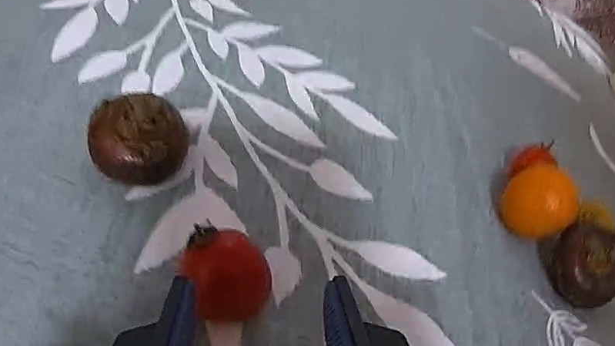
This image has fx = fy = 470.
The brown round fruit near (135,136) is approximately 3.9 cm in width.
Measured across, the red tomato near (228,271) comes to 2.7 cm.
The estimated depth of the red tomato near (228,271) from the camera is 13.7 cm.
